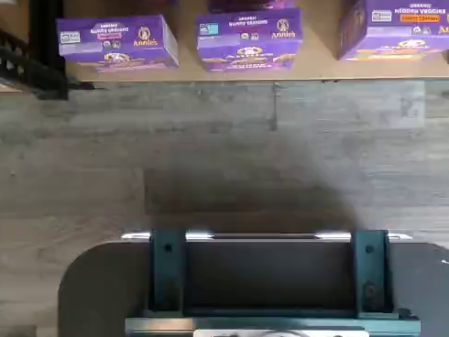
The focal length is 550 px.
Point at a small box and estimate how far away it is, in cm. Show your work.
Pixel: (245, 40)
Edge pixels: (197, 43), (302, 37)
Size in pixels = √((302 − 197)² + (43 − 37)²) = 105 px
Real size ≈ 13.8 cm
Depth = focal length × real size ÷ size in pixels = 550 × 13.8 ÷ 105 = 72.3 cm
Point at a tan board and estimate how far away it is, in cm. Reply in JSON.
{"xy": [316, 63], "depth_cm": 92.5}
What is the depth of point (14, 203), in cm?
101.6
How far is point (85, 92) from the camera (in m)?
1.011
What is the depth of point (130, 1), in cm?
93.1
